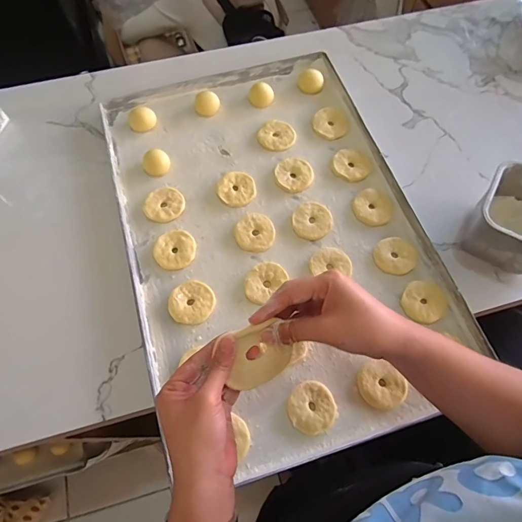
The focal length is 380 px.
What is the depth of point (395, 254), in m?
0.539
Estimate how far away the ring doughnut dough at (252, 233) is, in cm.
56.1
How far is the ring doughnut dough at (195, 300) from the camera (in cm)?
51.6
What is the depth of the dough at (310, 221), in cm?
56.8
